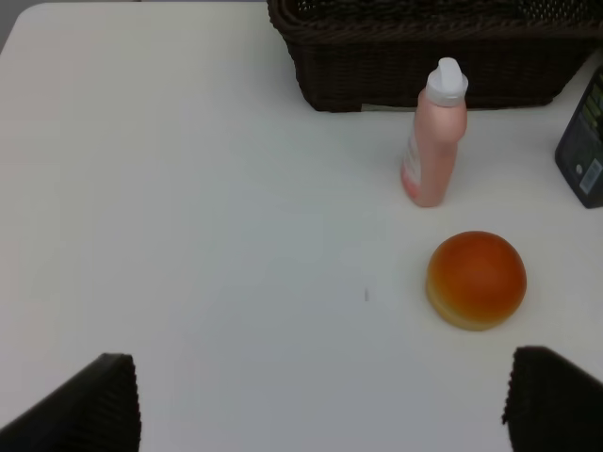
Is the spot at pixel (230, 41) set back farther from the camera than the bun seen at (475, 280)? Write 1 for yes and 0 for no.

1

How far do you reckon the box seen at (583, 152) is from the bun seen at (475, 280), in millimetres?

164 mm.

What is the distance between the camera and the bottle seen at (432, 141), in millimetres?

421 mm.

Which object has the greater depth, the spot at pixel (481, 411) or the box seen at (583, 152)?

The box seen at (583, 152).

